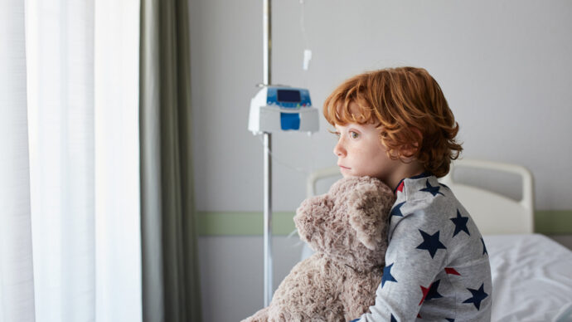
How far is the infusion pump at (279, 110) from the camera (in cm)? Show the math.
Edge pixels: (248, 113), (319, 113)
Actual span: about 24.7 cm
Apparent span = 319 - 248 = 71 px
Focal length: about 440 px
Distance from the camera = focal length * actual span / apparent span = 440 * 24.7 / 71 = 153.1 cm
